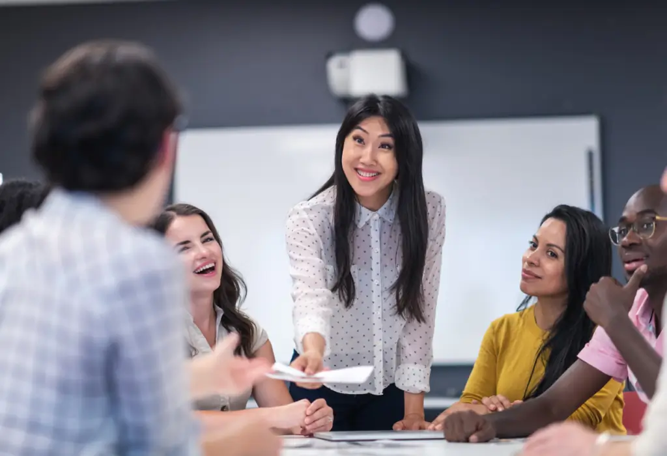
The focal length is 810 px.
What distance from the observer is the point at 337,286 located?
245 centimetres

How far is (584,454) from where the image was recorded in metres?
1.20

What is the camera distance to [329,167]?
4938mm

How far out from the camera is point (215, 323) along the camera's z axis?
99.3 inches

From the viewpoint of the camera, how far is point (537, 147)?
4.88m

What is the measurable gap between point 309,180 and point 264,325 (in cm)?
93

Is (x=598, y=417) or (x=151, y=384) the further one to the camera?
(x=598, y=417)

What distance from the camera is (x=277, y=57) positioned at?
5.19m

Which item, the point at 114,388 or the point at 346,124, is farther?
the point at 346,124

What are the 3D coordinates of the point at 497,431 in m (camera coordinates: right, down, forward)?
(0.38, 0.47, 1.86)

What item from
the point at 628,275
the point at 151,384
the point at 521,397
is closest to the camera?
the point at 151,384

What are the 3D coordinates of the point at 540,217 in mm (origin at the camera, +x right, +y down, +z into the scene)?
(1244, -65, 4852)

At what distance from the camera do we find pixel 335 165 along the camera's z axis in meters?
2.52

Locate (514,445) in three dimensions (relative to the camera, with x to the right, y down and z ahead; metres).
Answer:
(0.39, 0.46, 1.72)

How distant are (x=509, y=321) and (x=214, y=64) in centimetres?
312

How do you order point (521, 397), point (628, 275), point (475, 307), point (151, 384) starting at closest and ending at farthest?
point (151, 384), point (628, 275), point (521, 397), point (475, 307)

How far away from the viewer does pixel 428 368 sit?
246cm

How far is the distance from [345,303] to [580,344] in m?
0.75

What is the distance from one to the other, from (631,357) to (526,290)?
951 millimetres

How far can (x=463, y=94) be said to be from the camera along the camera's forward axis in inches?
197

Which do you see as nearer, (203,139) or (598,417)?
(598,417)

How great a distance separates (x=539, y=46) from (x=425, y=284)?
2.98 m

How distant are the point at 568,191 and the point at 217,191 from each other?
2.15 metres
